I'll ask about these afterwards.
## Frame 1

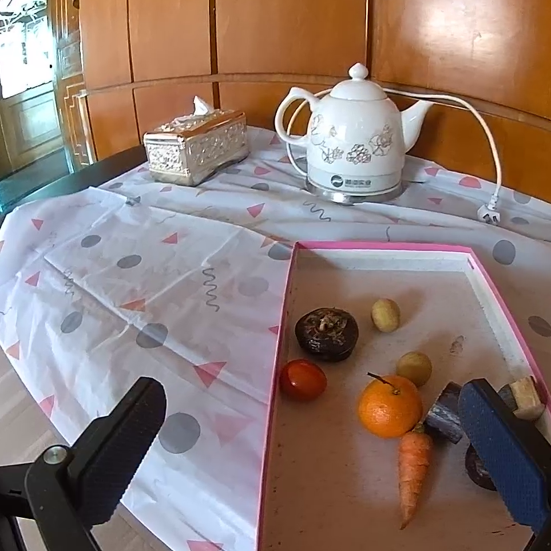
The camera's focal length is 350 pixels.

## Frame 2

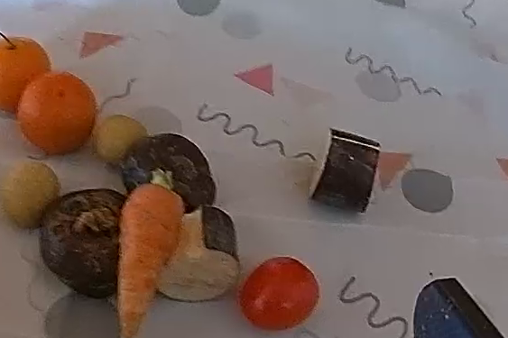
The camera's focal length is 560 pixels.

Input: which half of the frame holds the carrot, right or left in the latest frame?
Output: left
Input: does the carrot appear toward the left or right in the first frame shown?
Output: right
